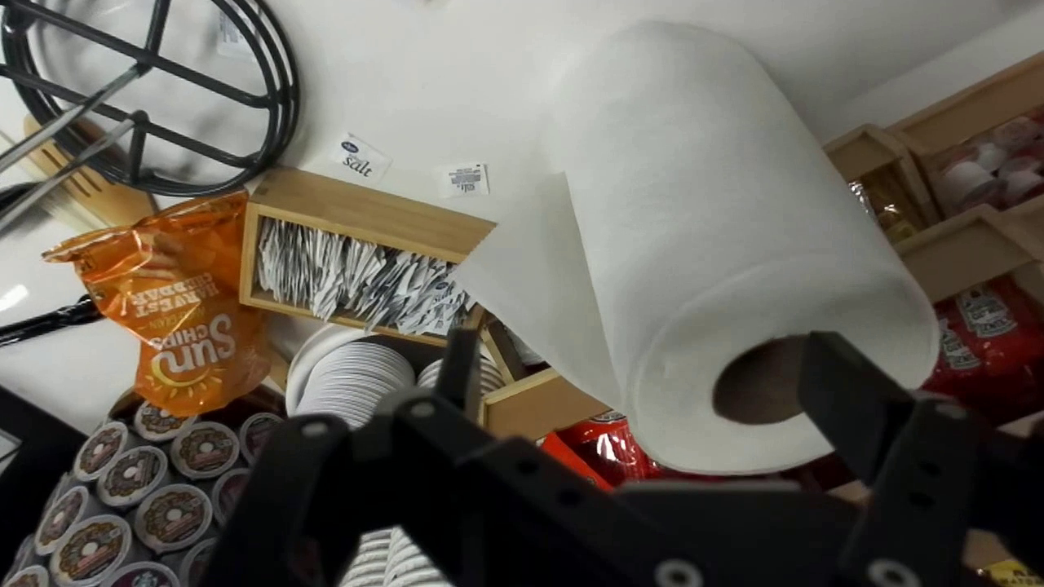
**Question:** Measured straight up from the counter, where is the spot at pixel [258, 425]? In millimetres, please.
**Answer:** 42

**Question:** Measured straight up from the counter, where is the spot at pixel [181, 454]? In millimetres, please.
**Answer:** 91

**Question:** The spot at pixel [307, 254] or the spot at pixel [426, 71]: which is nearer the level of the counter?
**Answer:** spot at pixel [426, 71]

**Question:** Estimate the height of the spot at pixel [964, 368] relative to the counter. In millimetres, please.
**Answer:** 186

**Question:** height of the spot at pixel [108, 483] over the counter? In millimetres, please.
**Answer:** 120

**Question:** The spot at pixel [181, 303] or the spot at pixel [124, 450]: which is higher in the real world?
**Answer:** spot at pixel [124, 450]

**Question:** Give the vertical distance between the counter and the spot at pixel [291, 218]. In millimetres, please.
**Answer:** 58

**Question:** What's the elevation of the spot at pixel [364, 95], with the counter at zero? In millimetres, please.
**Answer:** 0

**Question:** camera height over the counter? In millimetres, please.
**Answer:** 424

